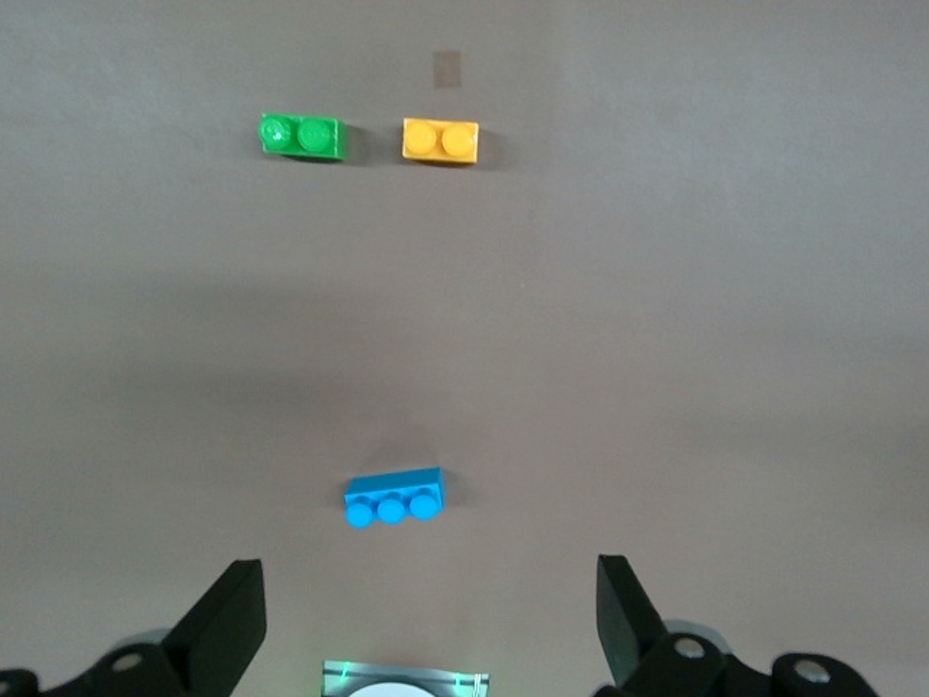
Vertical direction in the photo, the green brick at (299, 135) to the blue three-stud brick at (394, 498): down.
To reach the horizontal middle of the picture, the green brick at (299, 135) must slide right.
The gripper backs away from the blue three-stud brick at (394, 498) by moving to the right.
